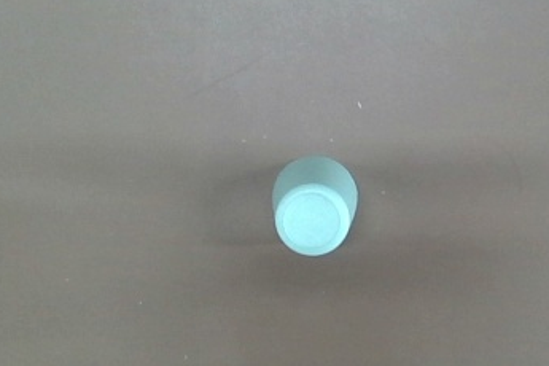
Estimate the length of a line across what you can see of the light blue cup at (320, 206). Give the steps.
True size ≈ 6.4 cm
Edge pixels: (274, 206), (355, 206)
Size in pixels = 355 − 274 = 81 px
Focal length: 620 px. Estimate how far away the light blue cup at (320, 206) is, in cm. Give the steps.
Depth = focal length × true size / size in pixels = 620 × 6.4 / 81 = 49.0 cm
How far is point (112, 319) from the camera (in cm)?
56.7
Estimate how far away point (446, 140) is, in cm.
53.9
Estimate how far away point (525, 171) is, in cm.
54.3
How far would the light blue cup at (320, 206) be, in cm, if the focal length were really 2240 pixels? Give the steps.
Depth = focal length × true size / size in pixels = 2240 × 6.4 / 81 = 177.0 cm
